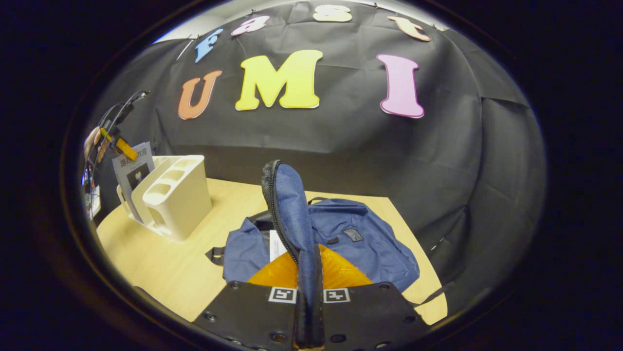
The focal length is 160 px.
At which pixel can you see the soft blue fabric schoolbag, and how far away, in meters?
(360, 244), 0.307 meters

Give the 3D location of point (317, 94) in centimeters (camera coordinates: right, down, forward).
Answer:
(3.2, -38.3, 47.2)

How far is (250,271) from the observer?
24.1cm

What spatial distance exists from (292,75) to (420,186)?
698 mm

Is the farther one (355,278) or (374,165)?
(374,165)

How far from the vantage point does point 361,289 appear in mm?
65

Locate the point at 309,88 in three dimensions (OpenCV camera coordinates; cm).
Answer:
(0.5, -41.1, 46.9)

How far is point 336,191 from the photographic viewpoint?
63.8cm

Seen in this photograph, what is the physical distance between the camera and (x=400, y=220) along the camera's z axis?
475 mm

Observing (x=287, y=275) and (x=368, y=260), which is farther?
(x=368, y=260)

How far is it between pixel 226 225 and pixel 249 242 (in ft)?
0.427

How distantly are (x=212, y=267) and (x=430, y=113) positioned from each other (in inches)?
32.16

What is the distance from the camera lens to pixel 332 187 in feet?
2.064

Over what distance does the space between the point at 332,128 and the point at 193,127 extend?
673mm

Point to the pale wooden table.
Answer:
[146, 253]

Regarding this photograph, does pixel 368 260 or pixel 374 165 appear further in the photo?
pixel 374 165

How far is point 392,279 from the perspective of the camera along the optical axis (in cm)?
21.2

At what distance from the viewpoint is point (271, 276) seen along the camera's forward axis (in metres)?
0.088

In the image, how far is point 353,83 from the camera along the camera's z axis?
1.389 ft
